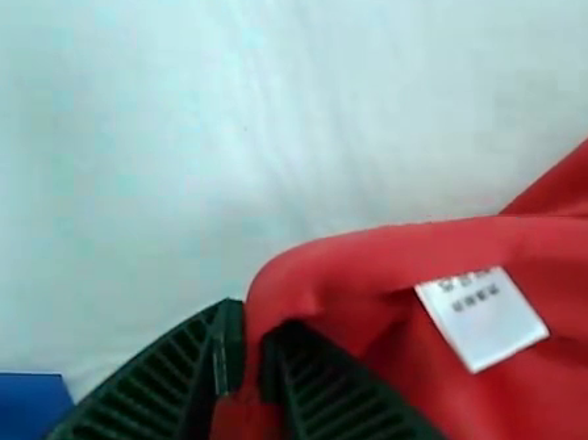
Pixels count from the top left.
The span of the white label at pixel (480, 317) from edge to edge is 20 millimeters.
In this image, the depth of the white label at pixel (480, 317) is roughly 135 millimeters.
